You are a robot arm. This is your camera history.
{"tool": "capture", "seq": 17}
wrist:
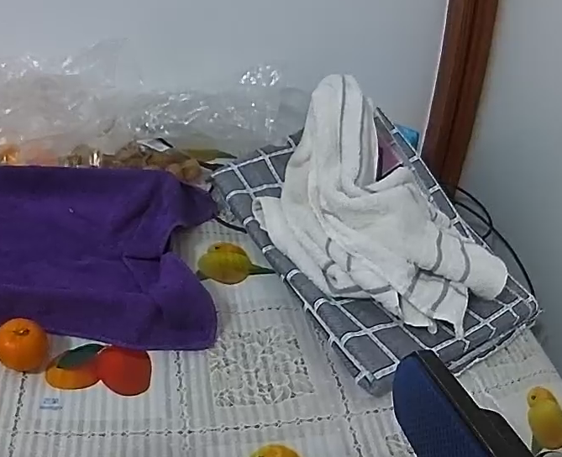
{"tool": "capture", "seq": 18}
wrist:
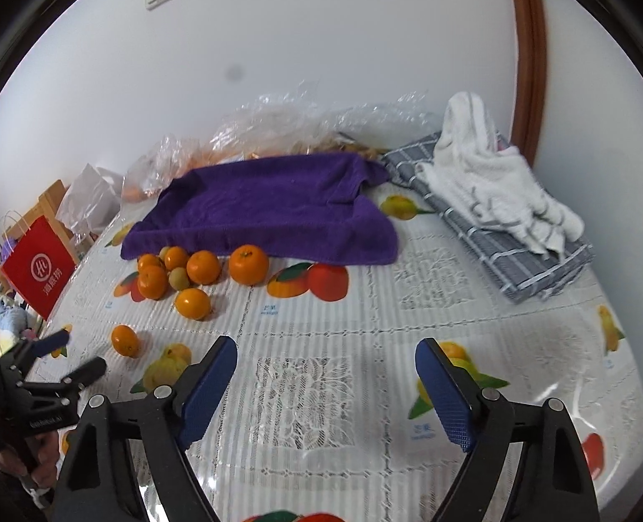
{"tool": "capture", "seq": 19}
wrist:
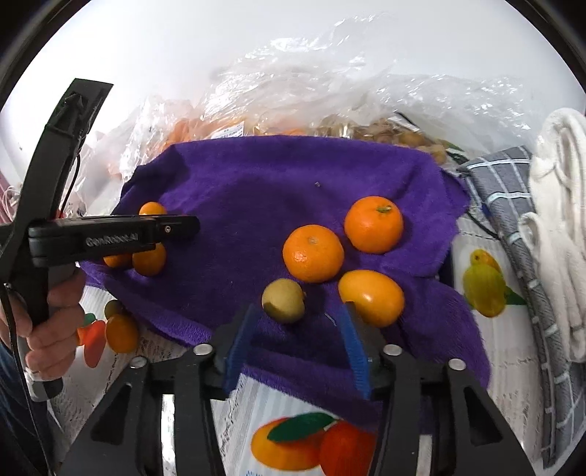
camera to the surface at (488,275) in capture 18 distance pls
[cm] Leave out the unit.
23.4
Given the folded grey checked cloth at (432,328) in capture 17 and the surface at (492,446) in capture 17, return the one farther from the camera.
folded grey checked cloth at (432,328) in capture 17
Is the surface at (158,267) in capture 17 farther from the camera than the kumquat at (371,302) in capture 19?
yes
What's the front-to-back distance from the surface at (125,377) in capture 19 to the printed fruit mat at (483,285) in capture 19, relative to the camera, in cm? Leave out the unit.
8.3
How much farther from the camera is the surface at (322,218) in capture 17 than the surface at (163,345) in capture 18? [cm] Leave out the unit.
26.6
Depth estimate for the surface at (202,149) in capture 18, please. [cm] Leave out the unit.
46.8
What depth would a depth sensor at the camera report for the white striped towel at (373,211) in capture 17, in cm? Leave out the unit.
45.0
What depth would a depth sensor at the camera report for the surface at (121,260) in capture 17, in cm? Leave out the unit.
47.3
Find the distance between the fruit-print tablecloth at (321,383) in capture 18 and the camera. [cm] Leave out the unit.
17.9
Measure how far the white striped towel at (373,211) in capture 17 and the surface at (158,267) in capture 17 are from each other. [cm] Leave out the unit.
20.0
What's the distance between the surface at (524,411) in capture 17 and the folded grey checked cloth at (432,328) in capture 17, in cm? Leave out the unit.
11.4
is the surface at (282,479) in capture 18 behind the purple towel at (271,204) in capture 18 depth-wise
no
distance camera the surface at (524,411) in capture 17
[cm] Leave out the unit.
39.2
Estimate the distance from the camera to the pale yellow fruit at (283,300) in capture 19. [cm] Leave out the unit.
12.9
